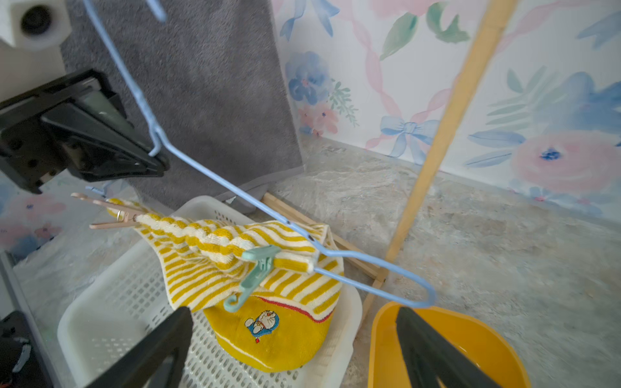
Suppose the green clothespin at pixel (256,273) is to be moved into the pink clothespin at pixel (129,211)'s column of the photo. Is the needed shift toward the right?
=> no
To start with the leftmost of the two items in the image, which should the arm pick up, the green clothespin at pixel (256,273) or the pink clothespin at pixel (129,211)?
=> the pink clothespin
If the picture were mirrored top-to-bottom, would the green clothespin at pixel (256,273) then sit nearer the bottom edge than the pink clothespin at pixel (129,211)?
=> no
